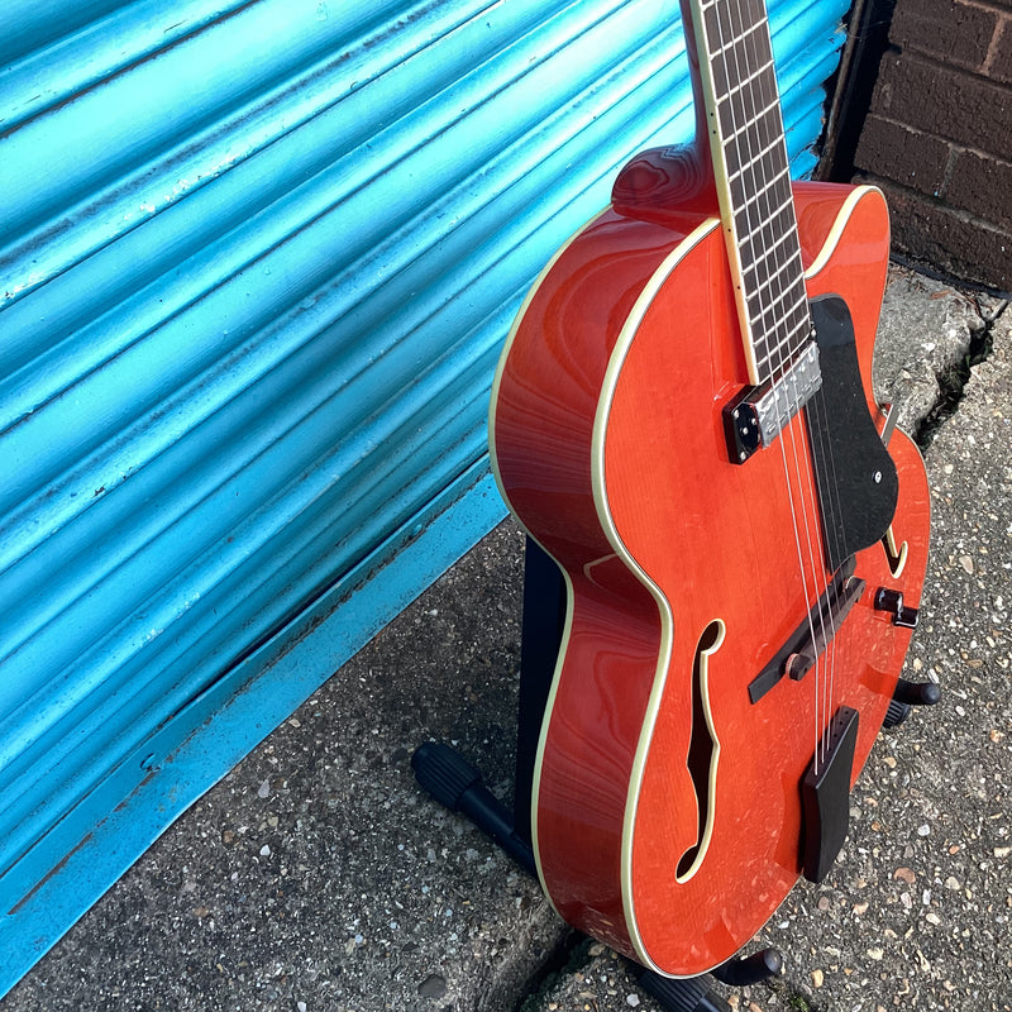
<question>Let me know the length of the guitar body seen at (686, 576). Answer in m. Digits only.</question>
<answer>0.545</answer>
<question>I'd like to know the distance between the fret wire seen at (772, 248) and the guitar body seen at (686, 576). Answer in m. Digits only.</question>
<answer>0.233</answer>
